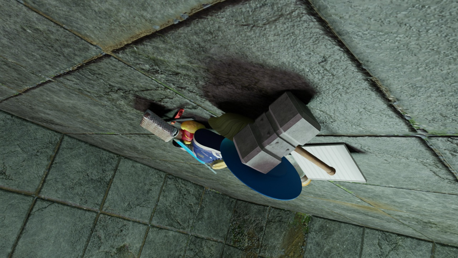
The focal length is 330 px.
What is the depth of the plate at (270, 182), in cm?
79.3
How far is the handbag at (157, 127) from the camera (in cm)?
110.7
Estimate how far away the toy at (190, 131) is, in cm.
113.4
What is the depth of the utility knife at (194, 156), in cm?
119.3
